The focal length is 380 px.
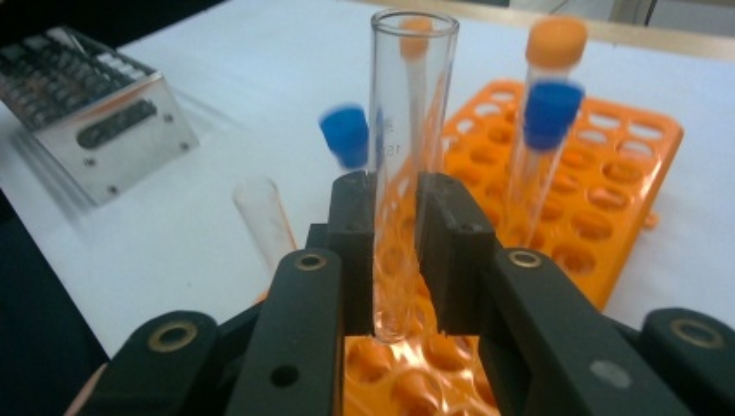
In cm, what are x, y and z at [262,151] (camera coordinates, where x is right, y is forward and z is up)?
(-9.4, 34.0, 5.0)

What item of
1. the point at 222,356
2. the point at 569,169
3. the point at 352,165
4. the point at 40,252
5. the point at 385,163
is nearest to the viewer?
the point at 222,356

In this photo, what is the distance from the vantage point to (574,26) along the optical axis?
0.473 feet

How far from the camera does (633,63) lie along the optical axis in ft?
1.181

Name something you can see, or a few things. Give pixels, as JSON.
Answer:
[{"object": "clear uncapped tube", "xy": [408, 156]}]

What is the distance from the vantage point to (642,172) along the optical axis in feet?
0.651

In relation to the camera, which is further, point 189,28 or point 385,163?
point 189,28

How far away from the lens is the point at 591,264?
16.6 cm

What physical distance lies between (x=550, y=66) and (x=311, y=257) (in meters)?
0.127

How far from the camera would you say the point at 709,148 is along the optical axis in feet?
0.886

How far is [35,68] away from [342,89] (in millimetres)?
287

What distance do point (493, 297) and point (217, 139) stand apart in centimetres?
34.4

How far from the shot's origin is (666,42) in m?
0.416

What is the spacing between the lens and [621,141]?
0.219 meters

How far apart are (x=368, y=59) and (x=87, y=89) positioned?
10.88 inches

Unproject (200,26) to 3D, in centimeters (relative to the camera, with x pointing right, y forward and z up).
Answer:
(-26.2, 58.8, 28.4)

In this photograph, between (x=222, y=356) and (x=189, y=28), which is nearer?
(x=222, y=356)

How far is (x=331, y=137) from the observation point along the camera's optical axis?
12.8 centimetres
